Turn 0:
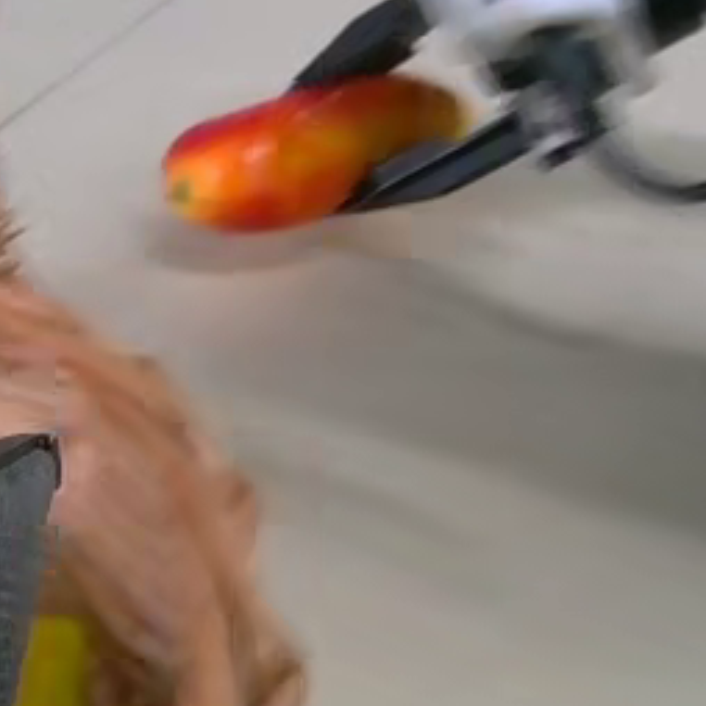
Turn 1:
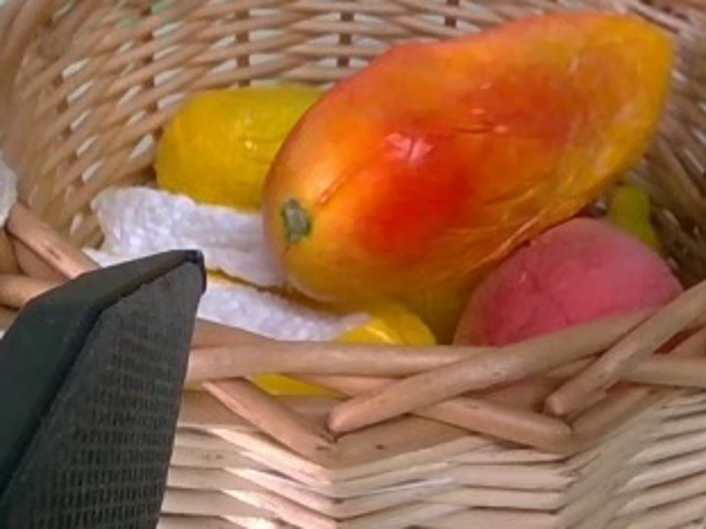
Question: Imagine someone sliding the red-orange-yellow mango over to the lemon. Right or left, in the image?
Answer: Left.

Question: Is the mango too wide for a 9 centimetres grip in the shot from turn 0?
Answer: No.

